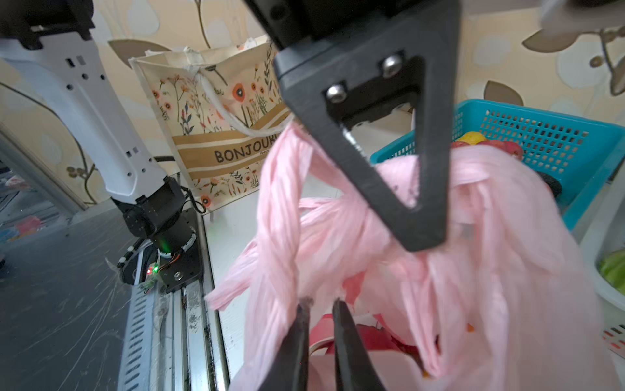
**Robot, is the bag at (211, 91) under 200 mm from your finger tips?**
no

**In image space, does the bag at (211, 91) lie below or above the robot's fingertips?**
above

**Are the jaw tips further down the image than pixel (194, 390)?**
no

